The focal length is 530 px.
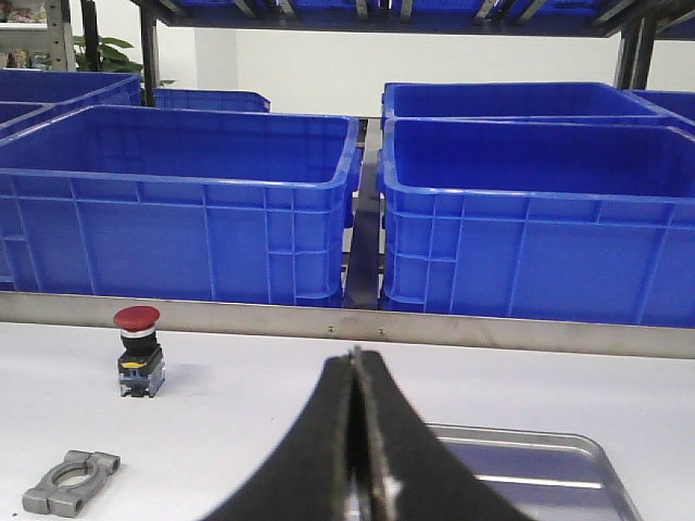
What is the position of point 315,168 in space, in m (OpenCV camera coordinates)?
(-0.045, -0.124, 0.838)

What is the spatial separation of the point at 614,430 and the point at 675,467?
52 millimetres

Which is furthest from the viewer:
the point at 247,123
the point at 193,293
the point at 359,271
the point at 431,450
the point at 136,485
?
the point at 247,123

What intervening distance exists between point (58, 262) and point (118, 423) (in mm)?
244

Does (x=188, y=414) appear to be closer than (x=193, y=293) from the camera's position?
Yes

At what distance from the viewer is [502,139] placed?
0.794m

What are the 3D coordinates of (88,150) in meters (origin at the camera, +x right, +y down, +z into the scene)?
(-0.388, -0.148, 0.817)

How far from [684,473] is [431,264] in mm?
276

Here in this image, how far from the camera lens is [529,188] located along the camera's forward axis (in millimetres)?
821

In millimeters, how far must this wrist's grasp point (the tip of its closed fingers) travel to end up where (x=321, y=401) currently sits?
27

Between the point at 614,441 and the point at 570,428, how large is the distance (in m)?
0.033

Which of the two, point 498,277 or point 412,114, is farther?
point 412,114

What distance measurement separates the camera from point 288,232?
22.14 inches

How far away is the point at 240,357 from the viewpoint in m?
0.555

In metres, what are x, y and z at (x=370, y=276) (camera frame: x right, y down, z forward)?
(0.033, 0.035, 0.657)

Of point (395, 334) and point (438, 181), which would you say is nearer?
point (395, 334)

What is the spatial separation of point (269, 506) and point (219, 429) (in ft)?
1.348

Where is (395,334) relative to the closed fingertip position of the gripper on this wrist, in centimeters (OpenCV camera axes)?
(5.4, 6.4, 47.7)

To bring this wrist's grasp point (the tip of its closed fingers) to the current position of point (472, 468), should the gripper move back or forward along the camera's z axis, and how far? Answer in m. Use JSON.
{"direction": "forward", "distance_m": 0.287}

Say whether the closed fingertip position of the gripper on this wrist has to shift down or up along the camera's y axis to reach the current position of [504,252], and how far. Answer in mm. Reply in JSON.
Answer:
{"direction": "up", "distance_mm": 28}

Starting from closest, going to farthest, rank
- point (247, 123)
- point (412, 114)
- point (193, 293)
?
point (193, 293) < point (247, 123) < point (412, 114)

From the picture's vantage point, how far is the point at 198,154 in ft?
2.766

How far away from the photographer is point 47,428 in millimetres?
443

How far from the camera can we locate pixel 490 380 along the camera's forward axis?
0.526 m

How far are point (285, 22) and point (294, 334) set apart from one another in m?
1.923

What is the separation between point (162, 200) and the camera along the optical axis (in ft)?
1.831

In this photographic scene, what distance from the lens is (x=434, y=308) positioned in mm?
591
